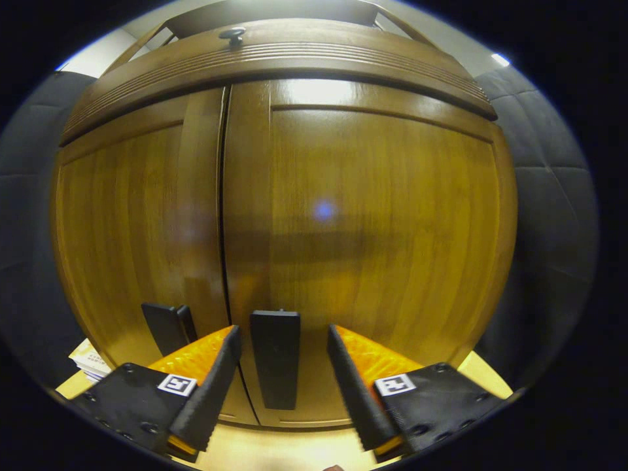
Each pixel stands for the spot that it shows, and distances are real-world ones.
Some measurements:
Prompt: distance between pixel <278, 139> and pixel <218, 90>? No need to be exact.
Response: Approx. 8 centimetres

Prompt: Camera distance of pixel <278, 139>? No need to be exact.
Response: Approx. 13 centimetres

Prompt: Measure the straight-line distance from pixel <127, 169> to pixel <310, 129>. No need to be exact.
Response: Approx. 16 centimetres

Prompt: How far do you reckon pixel <231, 304> is from pixel <165, 180>? No need to be exact.
Response: Approx. 12 centimetres

Prompt: Where along the depth axis is pixel <218, 90>, counting from the camera? No need to be exact.
Response: Approx. 12 centimetres

Prompt: How much distance separates the camera from pixel <310, 129>? No need to be exact.
Response: Approx. 13 centimetres

Prompt: the depth at pixel <231, 304>? No need to be exact.
Response: Approx. 14 centimetres

Prompt: Where along the depth axis is pixel <127, 169>, counting from the camera? No need to be exact.
Response: Approx. 12 centimetres

